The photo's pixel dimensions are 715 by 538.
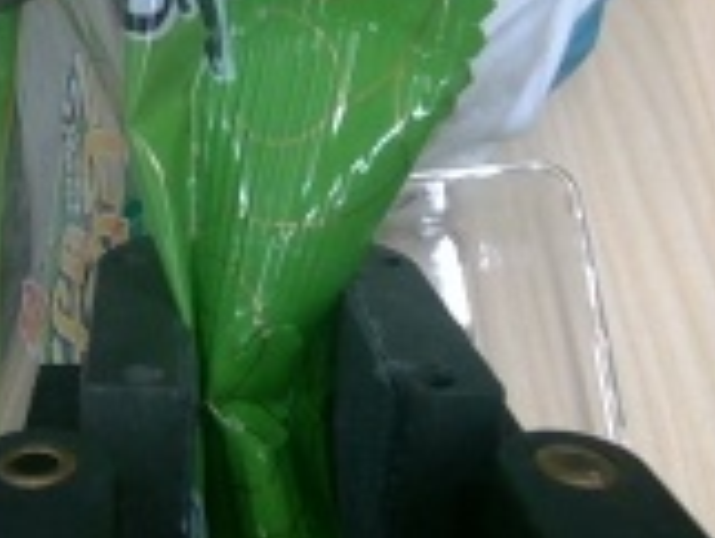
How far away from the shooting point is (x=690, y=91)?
372 mm

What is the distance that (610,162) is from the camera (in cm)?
36.0

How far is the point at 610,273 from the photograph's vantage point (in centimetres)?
35.4

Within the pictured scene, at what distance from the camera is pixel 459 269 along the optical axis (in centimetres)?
34.0

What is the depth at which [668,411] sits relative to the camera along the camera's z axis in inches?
13.83

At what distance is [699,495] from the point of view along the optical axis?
1.147 ft

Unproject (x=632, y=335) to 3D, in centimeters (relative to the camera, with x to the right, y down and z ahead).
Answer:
(9.1, 2.2, 35.3)

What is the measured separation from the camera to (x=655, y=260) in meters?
0.358

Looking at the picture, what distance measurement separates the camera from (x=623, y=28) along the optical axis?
0.369 m

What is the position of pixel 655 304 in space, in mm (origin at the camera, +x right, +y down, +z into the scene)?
(99, 12, 356)

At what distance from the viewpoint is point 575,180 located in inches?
14.01
